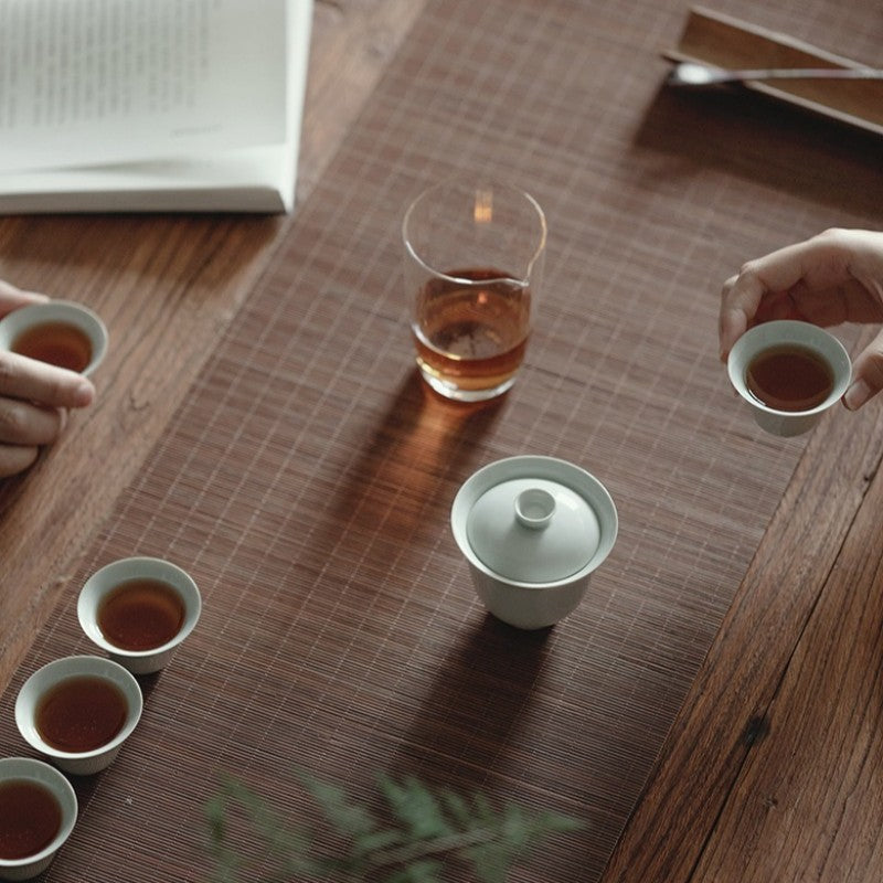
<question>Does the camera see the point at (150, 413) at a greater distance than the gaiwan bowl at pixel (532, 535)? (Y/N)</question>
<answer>Y</answer>
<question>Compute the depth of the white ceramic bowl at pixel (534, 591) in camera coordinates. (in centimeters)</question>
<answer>About 112.3 cm</answer>
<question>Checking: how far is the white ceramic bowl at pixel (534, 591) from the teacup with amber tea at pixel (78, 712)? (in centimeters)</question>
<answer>About 26.6 cm</answer>
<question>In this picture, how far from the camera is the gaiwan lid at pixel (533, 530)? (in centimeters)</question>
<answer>About 112.2 cm</answer>
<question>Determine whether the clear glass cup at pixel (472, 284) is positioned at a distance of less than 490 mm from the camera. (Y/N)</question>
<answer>N</answer>
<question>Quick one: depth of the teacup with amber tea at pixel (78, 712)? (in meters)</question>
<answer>About 1.140 m</answer>
